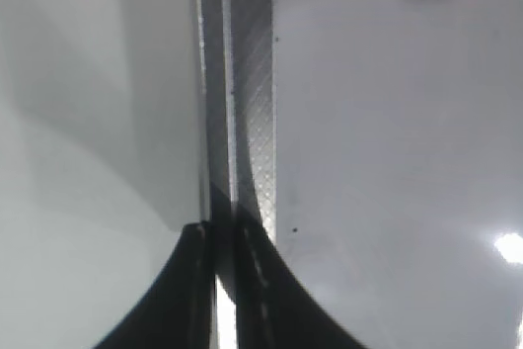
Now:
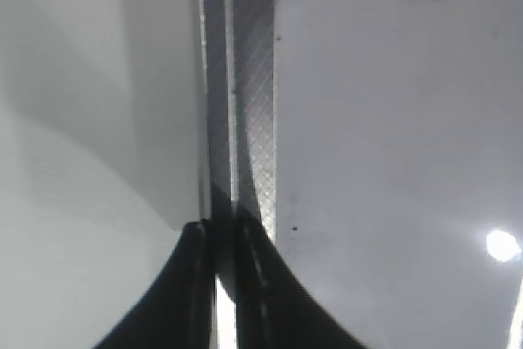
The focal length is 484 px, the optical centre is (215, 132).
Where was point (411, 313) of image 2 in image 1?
[422, 318]
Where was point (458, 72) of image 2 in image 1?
[466, 75]
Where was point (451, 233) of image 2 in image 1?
[461, 237]
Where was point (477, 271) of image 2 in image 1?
[488, 275]
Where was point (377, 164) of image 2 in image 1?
[386, 168]
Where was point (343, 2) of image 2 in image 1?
[350, 7]
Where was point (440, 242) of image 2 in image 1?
[450, 246]
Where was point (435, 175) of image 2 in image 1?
[444, 178]
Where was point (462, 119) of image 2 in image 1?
[470, 122]
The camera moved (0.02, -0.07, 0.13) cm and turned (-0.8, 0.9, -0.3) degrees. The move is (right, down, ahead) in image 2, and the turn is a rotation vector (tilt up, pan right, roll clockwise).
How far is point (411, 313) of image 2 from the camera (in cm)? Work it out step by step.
Same point in image 1: (422, 318)
Lens distortion: small
With the camera's turn undone = (422, 318) rotated by (0.8, -0.9, 0.3) degrees = (411, 310)
Disparity in y = 310 - 313 = -3 px, too small to triangulate
Depth: about 16.7 cm
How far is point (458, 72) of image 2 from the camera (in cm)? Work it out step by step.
Same point in image 1: (466, 75)
Lens distortion: small
With the camera's turn undone = (466, 75) rotated by (0.8, -0.9, 0.3) degrees = (457, 70)
Disparity in y = 70 - 72 = -2 px, too small to triangulate
Depth: about 13.8 cm
